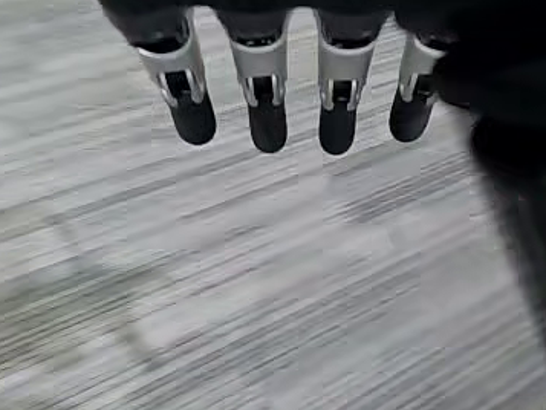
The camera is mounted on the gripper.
[INFO] camera-to-point (42, 354) distance: 596 millimetres
[INFO] range point (19, 407) to point (193, 299): 229 millimetres
[INFO] line length point (253, 361) to point (42, 354): 252 millimetres
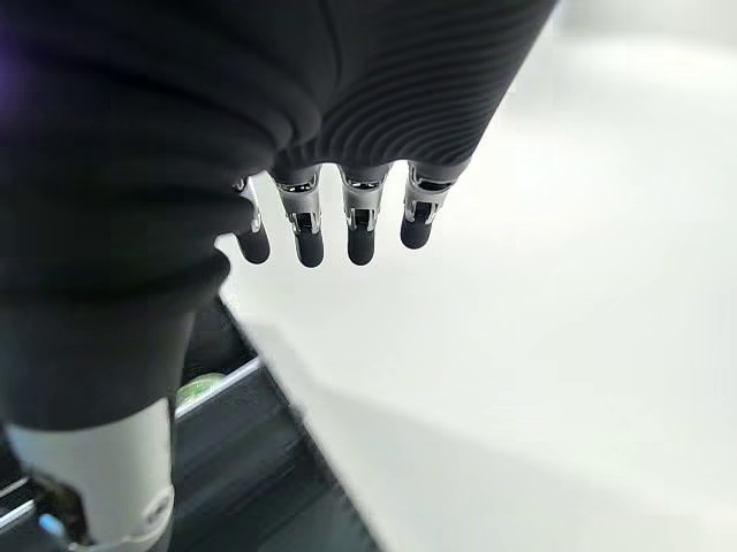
[INFO] camera-to-point (476, 380) distance: 529 millimetres
[INFO] range point (40, 500) to point (172, 314): 45 millimetres
[INFO] line length point (422, 150) to point (381, 390): 510 millimetres
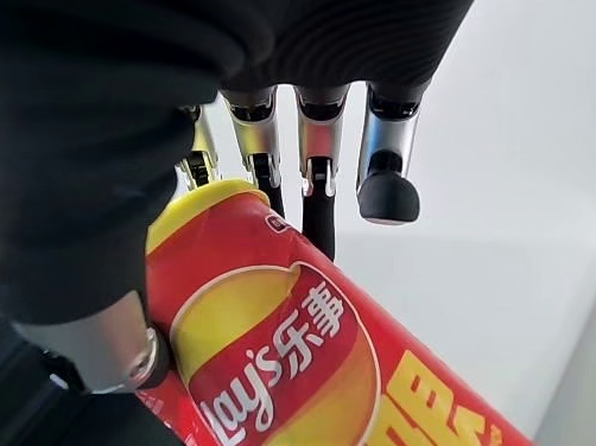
[INFO] camera-to-point (463, 160) distance: 606 millimetres
[INFO] range point (384, 432) to point (565, 273): 714 millimetres
[INFO] line length point (507, 12) to point (315, 6): 637 millimetres
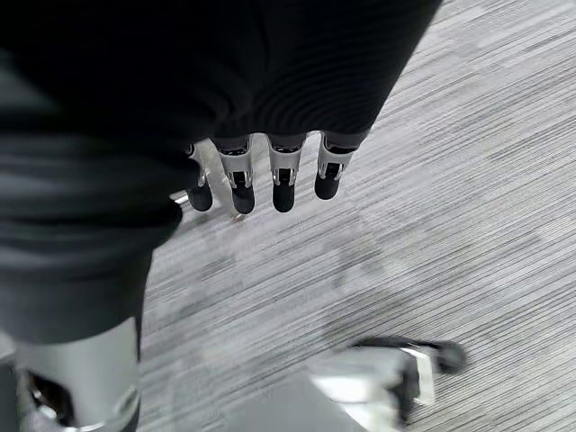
[INFO] camera-to-point (430, 198) distance: 607 millimetres
[INFO] range point (210, 122) to point (565, 235): 751 millimetres
[INFO] line length point (362, 129) to point (278, 259): 540 millimetres
